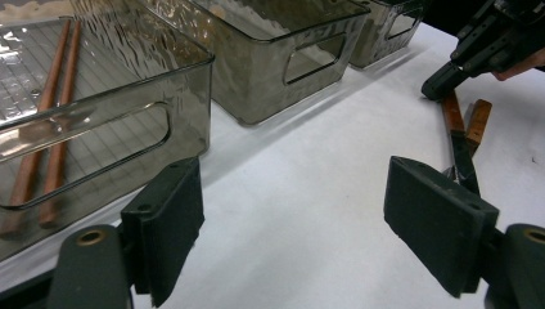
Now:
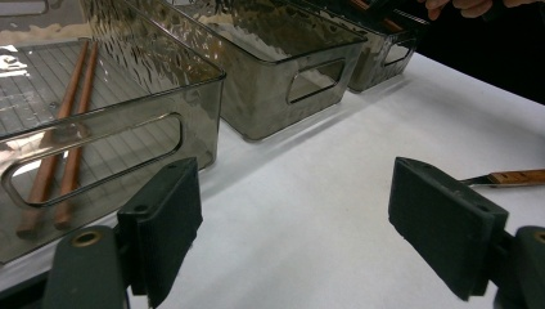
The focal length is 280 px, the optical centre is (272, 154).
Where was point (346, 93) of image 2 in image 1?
[347, 70]
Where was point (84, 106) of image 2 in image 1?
[67, 93]
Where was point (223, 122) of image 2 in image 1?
[215, 106]
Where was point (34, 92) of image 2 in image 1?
[13, 78]
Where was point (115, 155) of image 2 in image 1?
[102, 145]
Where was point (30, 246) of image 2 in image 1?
[15, 247]
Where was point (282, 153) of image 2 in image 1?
[279, 138]
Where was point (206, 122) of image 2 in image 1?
[197, 108]
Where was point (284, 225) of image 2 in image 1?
[282, 215]
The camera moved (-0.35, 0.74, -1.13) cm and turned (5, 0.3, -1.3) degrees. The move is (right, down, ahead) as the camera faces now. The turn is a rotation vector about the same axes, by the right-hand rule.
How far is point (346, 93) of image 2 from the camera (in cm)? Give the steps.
In image 1: (347, 70)
Lens distortion: small
With the camera's turn undone = (347, 70) rotated by (-5, -0.3, 1.3) degrees = (345, 98)
Parallax in y = 98 − 93 = 5 px, too small to triangulate
Estimated depth ≈ 35.5 cm
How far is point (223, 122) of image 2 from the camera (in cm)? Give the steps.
In image 1: (215, 106)
Lens distortion: small
With the camera's turn undone = (215, 106) rotated by (-5, -0.3, 1.3) degrees = (215, 130)
Parallax in x = 215 − 223 = -8 px, too small to triangulate
Estimated depth ≈ 26.2 cm
